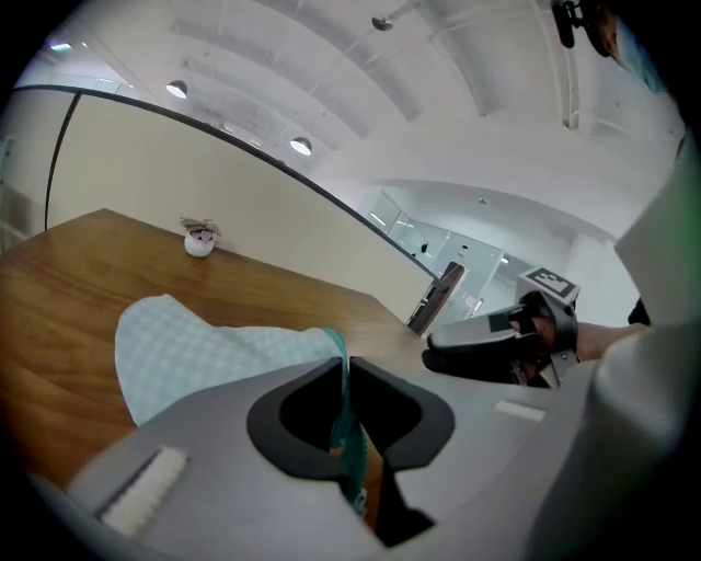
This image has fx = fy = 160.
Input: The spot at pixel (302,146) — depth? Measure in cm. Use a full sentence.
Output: The depth of the spot at pixel (302,146) is 294.0cm.
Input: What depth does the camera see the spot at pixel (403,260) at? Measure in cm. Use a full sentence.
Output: The estimated depth of the spot at pixel (403,260) from the camera is 79.4cm.
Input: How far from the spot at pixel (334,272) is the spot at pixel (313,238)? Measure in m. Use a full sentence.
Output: Taking depth into account, the spot at pixel (313,238) and the spot at pixel (334,272) are 0.156m apart.
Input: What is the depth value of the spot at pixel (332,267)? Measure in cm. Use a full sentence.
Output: Measured from the camera, the spot at pixel (332,267) is 58.8cm away.
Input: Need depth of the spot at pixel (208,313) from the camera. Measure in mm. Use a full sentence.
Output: In camera coordinates, the spot at pixel (208,313) has a depth of 186mm.
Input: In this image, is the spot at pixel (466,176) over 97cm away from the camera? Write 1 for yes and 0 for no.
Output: 1
